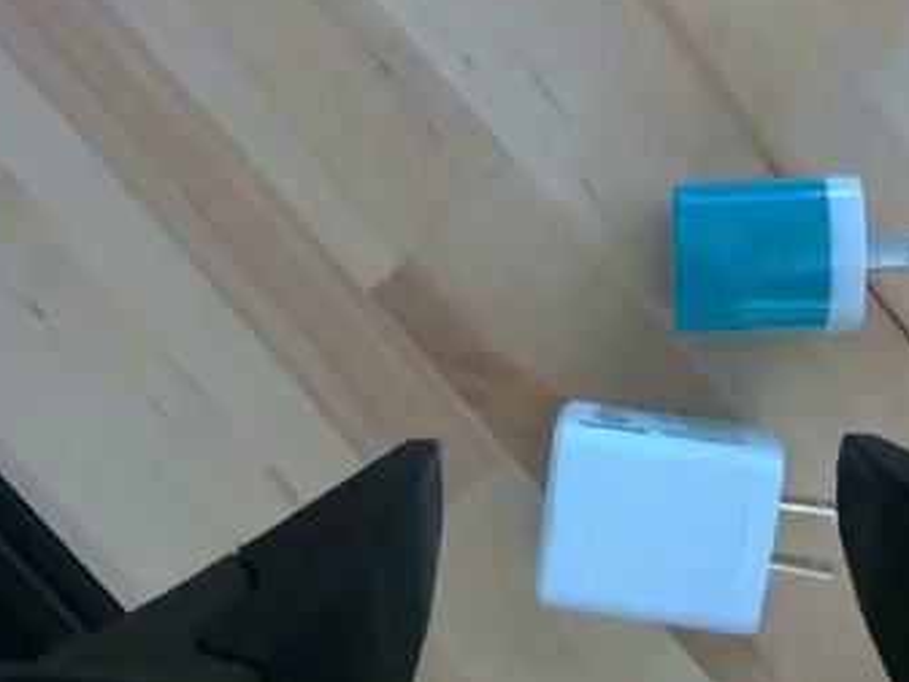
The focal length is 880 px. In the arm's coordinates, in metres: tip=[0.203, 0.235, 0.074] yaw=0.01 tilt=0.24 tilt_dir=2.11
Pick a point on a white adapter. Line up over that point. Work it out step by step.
White adapter: at (666, 480)
Going straight down, the gripper lands at: (670, 360)
Gap right in the image ~ 0.001 m
Gap up in the image ~ -0.018 m
Image right, in the arm's axes = (cos(yaw), sin(yaw)) = (cos(0.01), sin(0.01)) = (1.000, 0.010)
Image up, in the arm's axes = (-sin(yaw), cos(yaw)) = (-0.010, 1.000)
Move = gap right * image right + gap up * image up = 0.001 * (1.000, 0.010) + (-0.018) * (-0.010, 1.000) = (0.001, -0.018) m
New position = tip + move = (0.203, 0.235) + (0.001, -0.018) = (0.204, 0.217) m
Distance to move = sqrt(0.001**2 + (-0.018)**2) = 0.018 m
Lined up before moving (within 0.02 m)? 0.018 < 0.02, so yes
